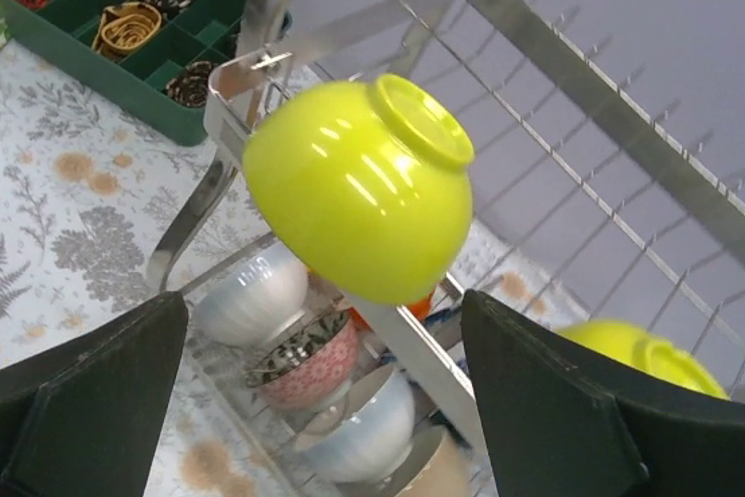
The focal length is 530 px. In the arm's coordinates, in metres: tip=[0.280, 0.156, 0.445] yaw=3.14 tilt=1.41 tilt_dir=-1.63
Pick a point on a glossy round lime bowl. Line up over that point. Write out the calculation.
Glossy round lime bowl: pixel (355, 169)
Where the gripper would land: (194, 470)
Error right in the image ≈ 0.016 m
Error up in the image ≈ 0.061 m
Image right, in the arm's axes = (cos(yaw), sin(yaw)) = (cos(3.14), sin(3.14)) = (-1.000, 0.002)
Image up, in the arm's axes = (-sin(yaw), cos(yaw)) = (-0.002, -1.000)
Move = error right × image right + error up × image up = 0.016 × (-1.000, 0.002) + 0.061 × (-0.002, -1.000) = (-0.016, -0.061) m
Goal = tip + move = (0.280, 0.156) + (-0.016, -0.061) = (0.264, 0.095) m
Distance to move = √((-0.016)² + (-0.061)²) = 0.063 m
Lined up before the move (within 0.02 m)? 0.063 ≥ 0.02, so no
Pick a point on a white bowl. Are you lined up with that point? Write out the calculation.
White bowl: pixel (260, 302)
Where the gripper would land: (194, 470)
Error right in the image ≈ 0.029 m
Error up in the image ≈ 0.120 m
Image right, in the arm's axes = (cos(yaw), sin(yaw)) = (cos(3.14), sin(3.14)) = (-1.000, 0.002)
Image up, in the arm's axes = (-sin(yaw), cos(yaw)) = (-0.002, -1.000)
Move = error right × image right + error up × image up = 0.029 × (-1.000, 0.002) + 0.120 × (-0.002, -1.000) = (-0.029, -0.120) m
Goal = tip + move = (0.280, 0.156) + (-0.029, -0.120) = (0.251, 0.036) m
Distance to move = √((-0.029)² + (-0.120)²) = 0.123 m
Lined up (within 0.02 m)? 0.123 ≥ 0.02, so no
